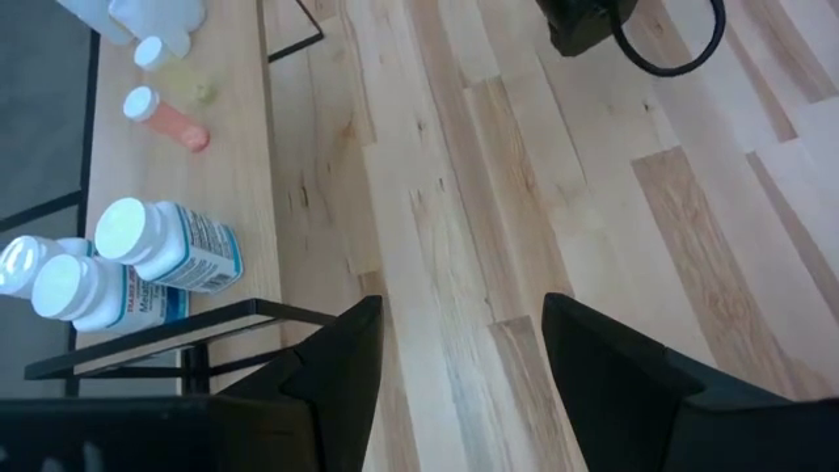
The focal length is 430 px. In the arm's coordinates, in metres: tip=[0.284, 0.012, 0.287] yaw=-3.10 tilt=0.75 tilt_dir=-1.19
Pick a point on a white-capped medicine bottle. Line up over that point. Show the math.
White-capped medicine bottle: at (159, 237)
Going straight down, the gripper lands at: (535, 370)
Gap right in the picture: about -0.203 m
Gap up in the picture: about 0.072 m
Picture right, in the arm's axes = (cos(yaw), sin(yaw)) = (cos(-3.10), sin(-3.10)) = (-0.999, -0.042)
Picture up, in the arm's axes = (-sin(yaw), cos(yaw)) = (0.042, -0.999)
Move = gap right * picture right + gap up * picture up = -0.203 * (-0.999, -0.042) + 0.072 * (0.042, -0.999) = (0.206, -0.063) m
Goal = tip + move = (0.284, 0.012) + (0.206, -0.063) = (0.490, -0.051) m
Length of the move = sqrt(0.206^2 + (-0.063)^2) = 0.215 m
Lined up already (within 0.02 m)? 0.215 >= 0.02, so no
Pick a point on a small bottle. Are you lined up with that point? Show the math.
Small bottle: at (147, 109)
Going straight down, the gripper lands at: (535, 370)
Gap right in the picture: about -0.254 m
Gap up in the picture: about 0.183 m
Picture right, in the arm's axes = (cos(yaw), sin(yaw)) = (cos(-3.10), sin(-3.10)) = (-0.999, -0.042)
Picture up, in the arm's axes = (-sin(yaw), cos(yaw)) = (0.042, -0.999)
Move = gap right * picture right + gap up * picture up = -0.254 * (-0.999, -0.042) + 0.183 * (0.042, -0.999) = (0.261, -0.172) m
Goal = tip + move = (0.284, 0.012) + (0.261, -0.172) = (0.545, -0.160) m
Length of the move = sqrt(0.261^2 + (-0.172)^2) = 0.313 m
Lined up (within 0.02 m)? 0.313 >= 0.02, so no
